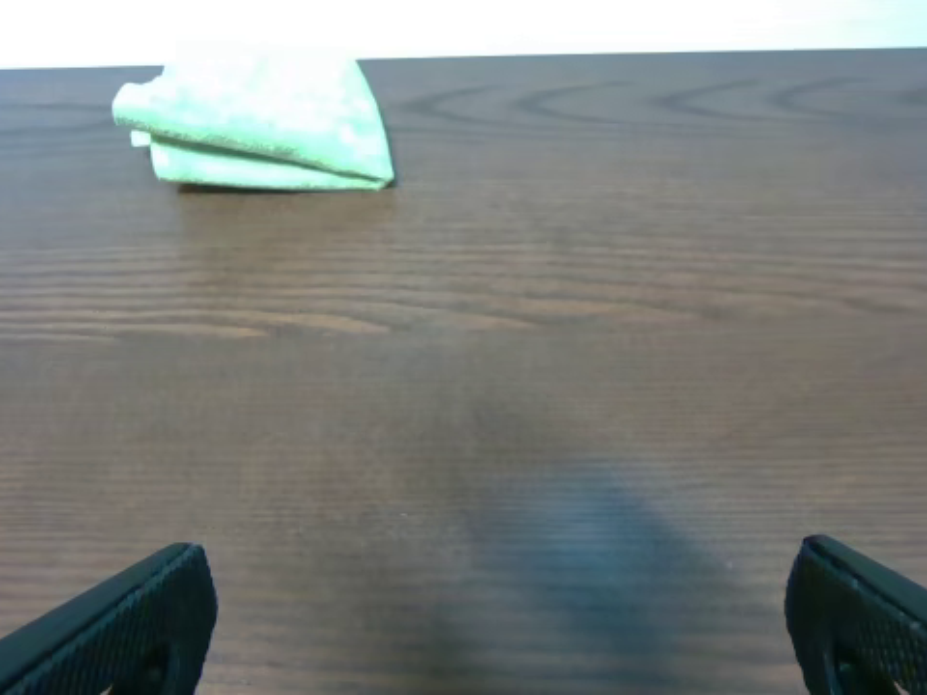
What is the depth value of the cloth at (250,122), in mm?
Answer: 370
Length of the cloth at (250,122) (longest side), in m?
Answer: 0.15
